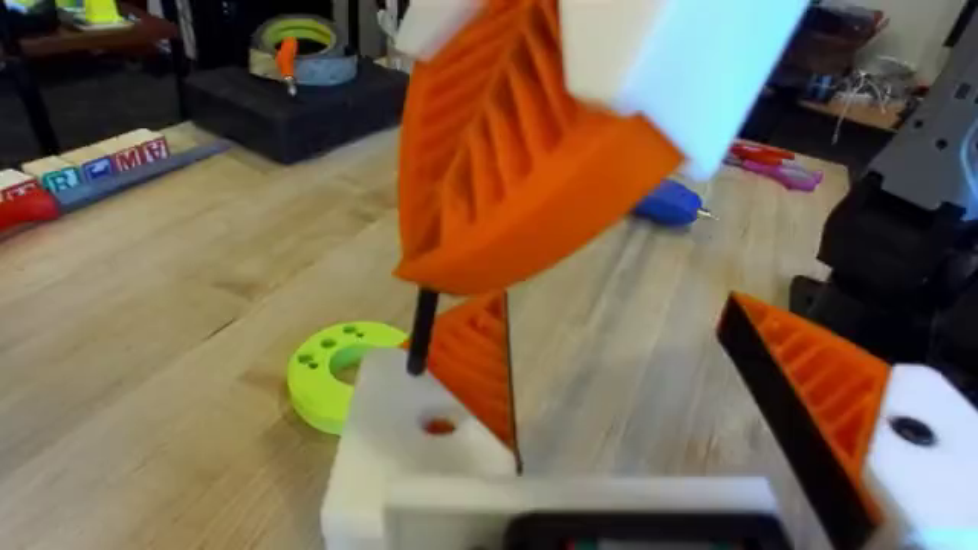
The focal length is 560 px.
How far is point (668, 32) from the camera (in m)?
0.080
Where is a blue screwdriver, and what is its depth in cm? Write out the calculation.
Position in the image: (670, 207)
Edges: (670, 224), (684, 185)
Span in the image = √((684 - 670)² + (224 - 185)²) = 41 px
Physical span ≈ 4.3 cm
Depth = focal length × physical span / span in the image = 560 × 4.3 / 41 = 58.7 cm
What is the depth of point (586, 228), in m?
0.099
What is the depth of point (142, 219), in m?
0.498
